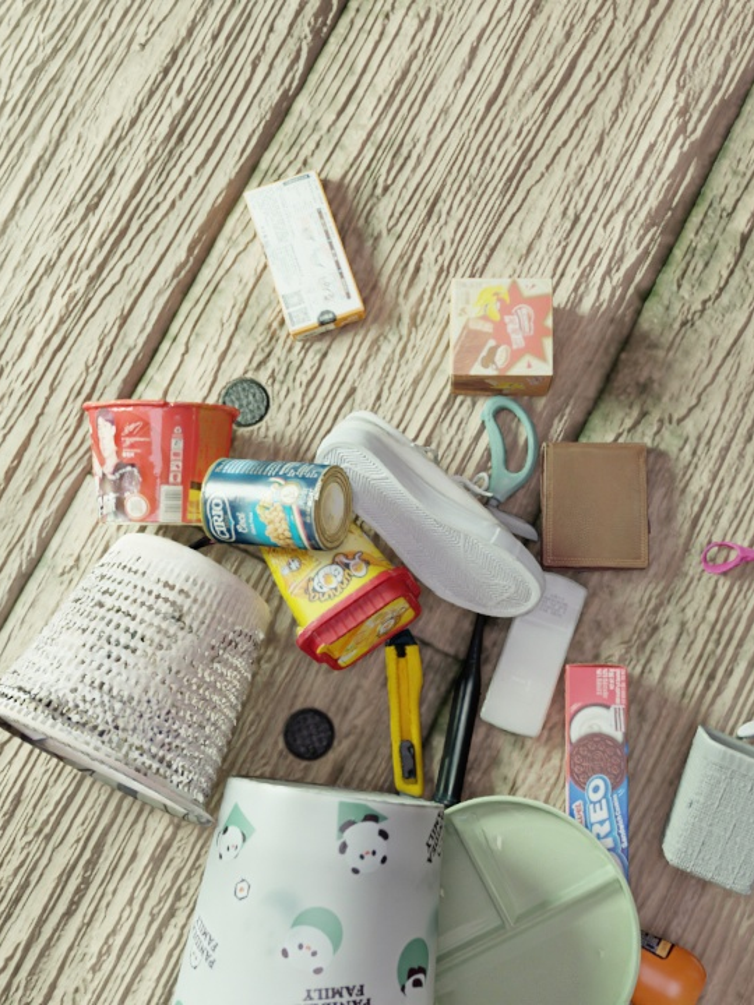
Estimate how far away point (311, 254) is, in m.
1.222
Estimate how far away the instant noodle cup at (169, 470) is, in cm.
115.5
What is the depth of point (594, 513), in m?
1.177
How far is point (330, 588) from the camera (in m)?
1.092
